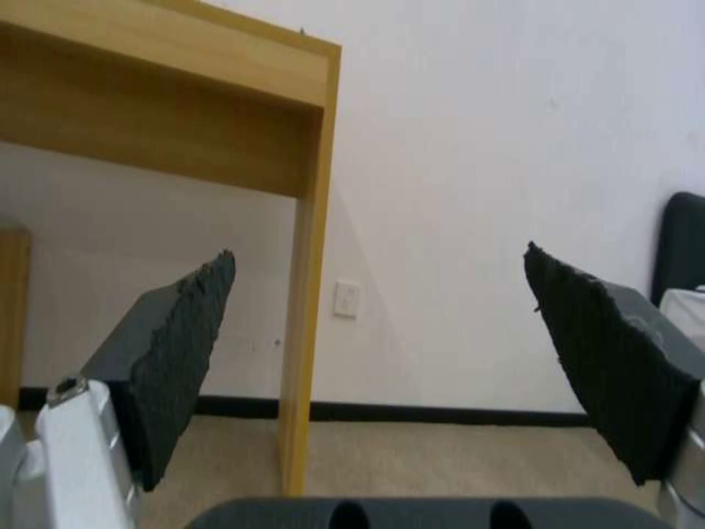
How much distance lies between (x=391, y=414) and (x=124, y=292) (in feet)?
3.08

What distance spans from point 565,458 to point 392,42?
125.7 centimetres

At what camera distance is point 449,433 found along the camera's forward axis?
1.32 m

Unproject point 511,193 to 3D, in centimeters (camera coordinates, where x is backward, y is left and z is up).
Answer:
(-138.0, -61.1, 21.0)

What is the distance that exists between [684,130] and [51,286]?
242.0 centimetres

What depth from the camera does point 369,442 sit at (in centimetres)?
117.2

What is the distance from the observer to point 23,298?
1004 millimetres

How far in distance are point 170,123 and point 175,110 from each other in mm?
31

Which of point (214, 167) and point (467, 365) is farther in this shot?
point (467, 365)

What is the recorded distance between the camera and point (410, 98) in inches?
49.61

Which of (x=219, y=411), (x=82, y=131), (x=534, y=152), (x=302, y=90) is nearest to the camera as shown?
(x=302, y=90)

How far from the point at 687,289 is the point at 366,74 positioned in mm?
1553

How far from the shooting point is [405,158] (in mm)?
1275

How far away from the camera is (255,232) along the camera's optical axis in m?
1.18

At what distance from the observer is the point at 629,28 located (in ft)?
4.71

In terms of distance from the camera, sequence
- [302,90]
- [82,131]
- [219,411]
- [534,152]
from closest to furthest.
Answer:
[302,90] → [82,131] → [219,411] → [534,152]

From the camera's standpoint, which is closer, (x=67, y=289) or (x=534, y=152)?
(x=67, y=289)

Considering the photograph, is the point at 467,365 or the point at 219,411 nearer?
the point at 219,411

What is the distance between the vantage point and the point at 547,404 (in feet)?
4.90

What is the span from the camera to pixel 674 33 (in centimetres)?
148.6

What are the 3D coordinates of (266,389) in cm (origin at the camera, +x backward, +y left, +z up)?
(-121.0, 29.4, -31.2)

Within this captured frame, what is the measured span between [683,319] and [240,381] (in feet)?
5.87

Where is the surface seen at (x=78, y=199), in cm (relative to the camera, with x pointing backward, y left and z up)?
(-105.0, 81.0, 14.7)
